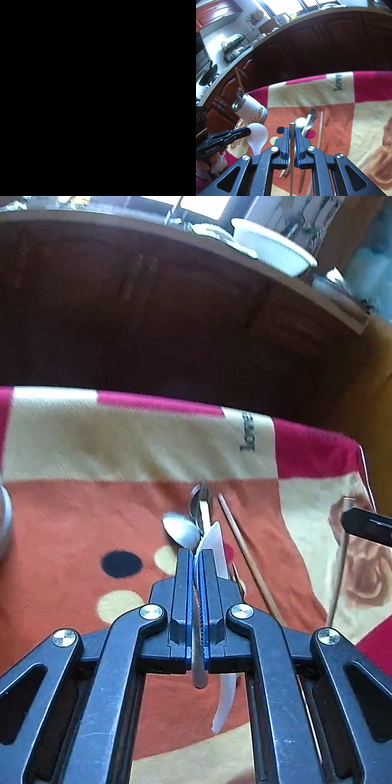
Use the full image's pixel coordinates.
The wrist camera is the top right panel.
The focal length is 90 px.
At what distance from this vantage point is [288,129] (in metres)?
0.113

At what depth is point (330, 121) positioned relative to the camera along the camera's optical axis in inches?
9.02

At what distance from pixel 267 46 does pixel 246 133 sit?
3.443 feet

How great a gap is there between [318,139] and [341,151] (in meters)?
0.068

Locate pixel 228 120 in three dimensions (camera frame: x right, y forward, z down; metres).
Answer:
(-0.651, 0.737, 0.207)

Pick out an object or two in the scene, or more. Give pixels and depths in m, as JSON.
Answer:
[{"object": "single chopstick", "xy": [292, 151], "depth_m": 0.108}]

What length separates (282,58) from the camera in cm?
103.3

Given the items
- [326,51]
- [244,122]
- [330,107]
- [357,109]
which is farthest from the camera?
[326,51]

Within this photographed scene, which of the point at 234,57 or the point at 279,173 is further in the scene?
the point at 234,57

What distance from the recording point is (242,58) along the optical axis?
2.843 ft

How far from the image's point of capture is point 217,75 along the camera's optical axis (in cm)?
84.8

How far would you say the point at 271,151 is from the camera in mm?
68

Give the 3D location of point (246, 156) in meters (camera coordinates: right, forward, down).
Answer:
(-0.039, 0.058, 0.047)

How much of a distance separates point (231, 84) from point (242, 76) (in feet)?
0.498

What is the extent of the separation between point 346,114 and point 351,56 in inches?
30.31

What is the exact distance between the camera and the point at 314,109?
271 millimetres

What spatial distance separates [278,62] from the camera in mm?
1099

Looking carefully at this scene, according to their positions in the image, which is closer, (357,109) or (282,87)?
(357,109)
